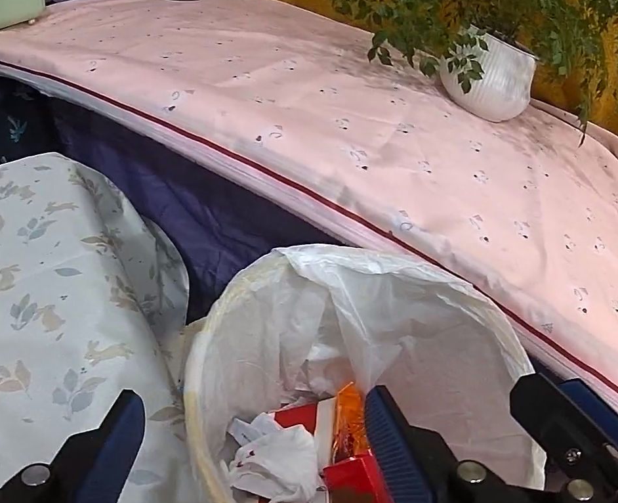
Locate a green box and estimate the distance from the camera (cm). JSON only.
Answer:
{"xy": [1, 8], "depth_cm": 50.7}

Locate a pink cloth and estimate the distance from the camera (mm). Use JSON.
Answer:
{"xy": [382, 141], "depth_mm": 421}

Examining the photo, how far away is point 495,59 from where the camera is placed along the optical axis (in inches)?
20.18

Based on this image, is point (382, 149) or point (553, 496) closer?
point (553, 496)

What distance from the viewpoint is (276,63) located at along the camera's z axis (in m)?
0.534

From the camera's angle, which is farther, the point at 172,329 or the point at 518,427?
the point at 172,329

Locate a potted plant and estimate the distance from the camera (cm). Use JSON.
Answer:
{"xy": [490, 77], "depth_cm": 52.8}

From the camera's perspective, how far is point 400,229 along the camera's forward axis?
31.4cm

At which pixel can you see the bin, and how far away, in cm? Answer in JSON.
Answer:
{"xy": [479, 319], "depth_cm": 29.8}

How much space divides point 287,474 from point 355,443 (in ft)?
0.325

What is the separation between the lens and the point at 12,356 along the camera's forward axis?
19.0cm

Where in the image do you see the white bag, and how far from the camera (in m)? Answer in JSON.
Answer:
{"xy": [355, 306], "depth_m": 0.322}

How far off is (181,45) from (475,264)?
20.23 inches

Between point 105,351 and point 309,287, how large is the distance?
15.2cm

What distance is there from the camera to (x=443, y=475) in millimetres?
77

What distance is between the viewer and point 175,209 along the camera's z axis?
0.664m

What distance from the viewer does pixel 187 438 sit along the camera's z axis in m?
0.182

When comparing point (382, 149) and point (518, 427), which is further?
point (382, 149)

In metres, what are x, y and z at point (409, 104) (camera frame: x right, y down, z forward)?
(0.145, -0.207, 0.530)

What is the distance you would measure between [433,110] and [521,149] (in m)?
0.148

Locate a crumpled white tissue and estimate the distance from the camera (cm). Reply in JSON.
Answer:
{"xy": [284, 461], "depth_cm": 30.0}

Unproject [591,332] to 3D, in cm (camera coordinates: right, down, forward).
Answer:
(24.9, 6.2, 28.3)

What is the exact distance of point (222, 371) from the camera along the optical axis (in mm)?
256
